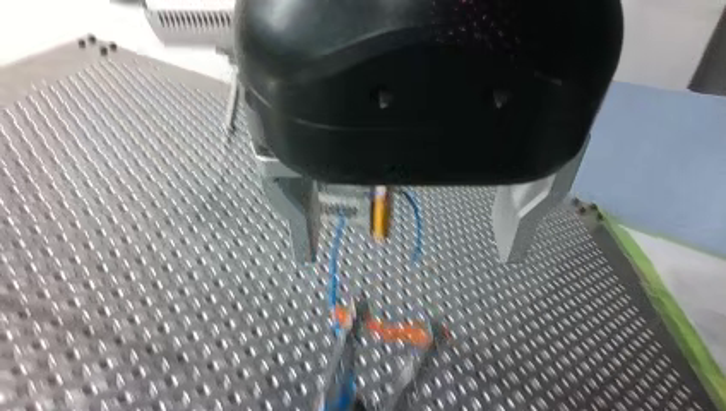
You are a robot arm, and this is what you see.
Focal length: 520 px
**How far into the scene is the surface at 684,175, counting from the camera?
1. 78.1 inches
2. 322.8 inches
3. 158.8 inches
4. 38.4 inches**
4.

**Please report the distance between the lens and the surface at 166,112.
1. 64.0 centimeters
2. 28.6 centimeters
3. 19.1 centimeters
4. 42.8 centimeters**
1.

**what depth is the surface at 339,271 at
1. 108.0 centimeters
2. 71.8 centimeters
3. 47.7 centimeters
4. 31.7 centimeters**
3.

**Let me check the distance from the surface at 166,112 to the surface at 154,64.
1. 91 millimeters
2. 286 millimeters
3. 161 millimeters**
3.

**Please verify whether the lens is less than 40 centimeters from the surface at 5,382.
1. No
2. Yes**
2.

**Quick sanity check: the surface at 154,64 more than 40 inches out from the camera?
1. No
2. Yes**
1.

